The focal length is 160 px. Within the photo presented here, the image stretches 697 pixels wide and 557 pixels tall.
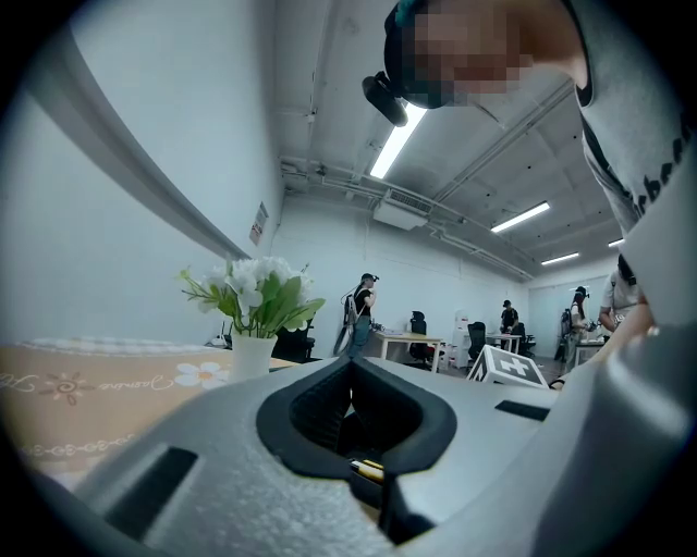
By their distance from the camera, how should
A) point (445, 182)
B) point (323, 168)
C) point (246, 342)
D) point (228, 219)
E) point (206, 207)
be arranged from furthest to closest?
point (445, 182) → point (323, 168) → point (228, 219) → point (206, 207) → point (246, 342)

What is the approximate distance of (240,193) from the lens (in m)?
1.37

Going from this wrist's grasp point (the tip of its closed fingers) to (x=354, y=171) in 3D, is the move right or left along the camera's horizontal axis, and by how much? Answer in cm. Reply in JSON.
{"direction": "right", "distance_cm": 9.6}

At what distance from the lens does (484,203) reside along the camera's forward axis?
280.7 cm

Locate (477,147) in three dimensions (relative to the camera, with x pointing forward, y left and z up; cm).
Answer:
(166.3, -192.4, 192.9)

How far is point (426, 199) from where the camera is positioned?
8.075ft

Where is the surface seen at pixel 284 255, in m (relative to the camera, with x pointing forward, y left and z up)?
(2.781, 1.109, 0.390)

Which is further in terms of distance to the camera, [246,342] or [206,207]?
[206,207]

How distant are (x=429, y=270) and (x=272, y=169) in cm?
352.1

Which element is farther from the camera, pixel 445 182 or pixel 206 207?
pixel 445 182

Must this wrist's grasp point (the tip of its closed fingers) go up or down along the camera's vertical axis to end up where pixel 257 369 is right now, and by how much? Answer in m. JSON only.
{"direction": "down", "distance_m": 0.060}

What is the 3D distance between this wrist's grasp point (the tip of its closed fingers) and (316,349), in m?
2.85

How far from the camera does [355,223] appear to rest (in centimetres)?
318.5

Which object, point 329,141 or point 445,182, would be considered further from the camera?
point 445,182

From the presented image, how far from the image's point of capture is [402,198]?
263.9 cm

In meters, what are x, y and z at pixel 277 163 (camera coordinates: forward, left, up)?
(2.050, 1.047, 1.693)

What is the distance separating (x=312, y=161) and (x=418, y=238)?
8.801ft

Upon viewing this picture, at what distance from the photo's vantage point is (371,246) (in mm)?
3192

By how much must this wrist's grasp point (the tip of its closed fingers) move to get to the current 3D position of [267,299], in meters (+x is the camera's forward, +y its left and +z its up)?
(0.053, 0.093, 0.029)

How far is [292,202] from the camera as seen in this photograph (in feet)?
9.68

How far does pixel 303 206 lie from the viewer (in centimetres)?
299.2

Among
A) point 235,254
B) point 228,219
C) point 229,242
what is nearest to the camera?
point 228,219

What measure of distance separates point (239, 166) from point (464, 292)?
15.755ft

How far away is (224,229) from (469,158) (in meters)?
3.43

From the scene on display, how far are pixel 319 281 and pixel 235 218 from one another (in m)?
1.71

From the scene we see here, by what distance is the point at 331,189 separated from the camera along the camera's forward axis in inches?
121.99

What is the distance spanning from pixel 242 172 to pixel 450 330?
453.8 cm
